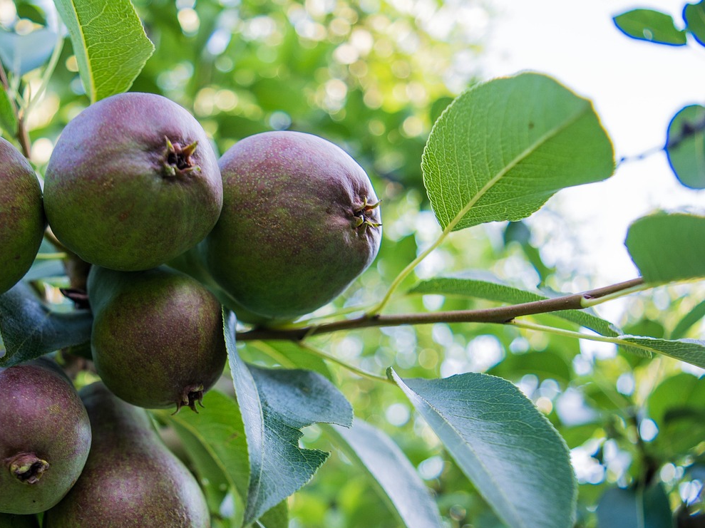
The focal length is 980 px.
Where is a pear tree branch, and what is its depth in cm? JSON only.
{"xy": [455, 315], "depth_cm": 36.1}
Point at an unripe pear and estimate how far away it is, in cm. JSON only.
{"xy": [127, 518], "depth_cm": 32.5}
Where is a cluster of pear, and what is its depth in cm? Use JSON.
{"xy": [140, 338], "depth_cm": 33.0}
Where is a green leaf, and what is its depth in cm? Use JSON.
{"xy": [505, 458], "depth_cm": 30.3}
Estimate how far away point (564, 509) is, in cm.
27.8
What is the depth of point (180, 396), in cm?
33.4
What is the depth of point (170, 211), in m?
0.32
